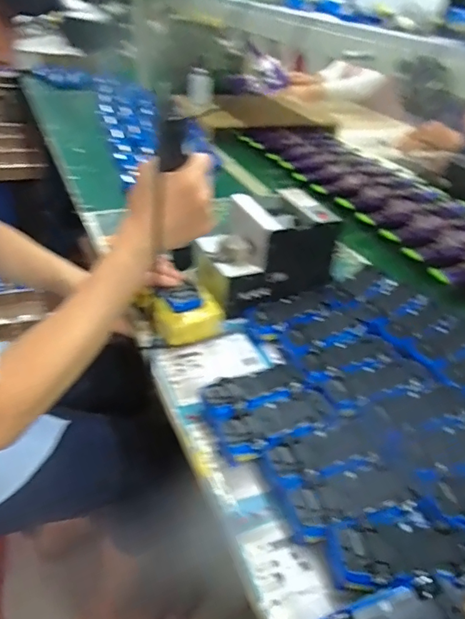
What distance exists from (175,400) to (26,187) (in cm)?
207.2

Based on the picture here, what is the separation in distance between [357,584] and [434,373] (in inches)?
11.75

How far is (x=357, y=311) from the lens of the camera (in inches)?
28.12

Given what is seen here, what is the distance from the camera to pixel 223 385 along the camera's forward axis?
579mm

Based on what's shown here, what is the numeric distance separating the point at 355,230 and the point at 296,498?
700mm

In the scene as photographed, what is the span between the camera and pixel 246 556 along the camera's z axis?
0.45m

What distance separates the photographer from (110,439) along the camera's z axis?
2.493 ft

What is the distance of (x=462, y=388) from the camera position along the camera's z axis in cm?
59.7

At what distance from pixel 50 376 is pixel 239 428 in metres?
0.20

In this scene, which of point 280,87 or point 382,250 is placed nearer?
point 382,250

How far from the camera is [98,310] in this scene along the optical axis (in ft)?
1.66

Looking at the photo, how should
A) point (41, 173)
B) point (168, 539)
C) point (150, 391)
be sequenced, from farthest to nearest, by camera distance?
point (41, 173), point (168, 539), point (150, 391)

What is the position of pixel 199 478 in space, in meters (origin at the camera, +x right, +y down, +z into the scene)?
(-0.035, 0.181, 0.521)

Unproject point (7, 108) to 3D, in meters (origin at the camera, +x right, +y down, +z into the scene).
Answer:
(-1.034, -0.923, 2.229)

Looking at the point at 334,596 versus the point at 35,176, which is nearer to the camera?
the point at 334,596

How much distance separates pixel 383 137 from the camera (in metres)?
1.64

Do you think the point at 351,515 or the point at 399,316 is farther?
the point at 399,316

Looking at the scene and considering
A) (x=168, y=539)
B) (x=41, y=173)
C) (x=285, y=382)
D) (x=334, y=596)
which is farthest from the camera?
(x=41, y=173)

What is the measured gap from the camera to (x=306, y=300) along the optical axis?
2.363 ft

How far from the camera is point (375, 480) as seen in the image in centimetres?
47.9

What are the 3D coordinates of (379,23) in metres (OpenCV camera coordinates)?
(0.236, -0.459, 0.792)

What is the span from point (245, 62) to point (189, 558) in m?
1.76

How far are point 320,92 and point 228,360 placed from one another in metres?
1.55
